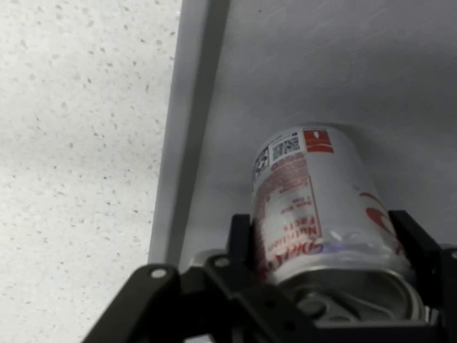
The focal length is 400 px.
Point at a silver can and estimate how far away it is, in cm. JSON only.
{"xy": [330, 257], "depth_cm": 12.5}
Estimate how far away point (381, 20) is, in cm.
18.9
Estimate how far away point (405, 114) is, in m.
0.216
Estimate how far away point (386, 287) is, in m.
0.129
